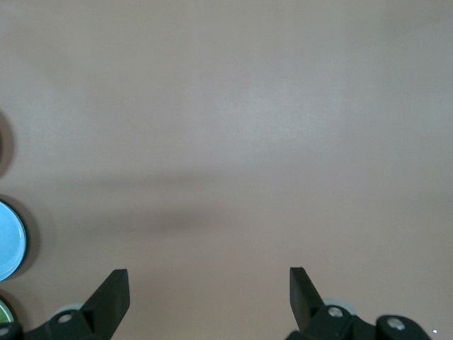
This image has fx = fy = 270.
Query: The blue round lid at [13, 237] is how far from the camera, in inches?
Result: 23.5
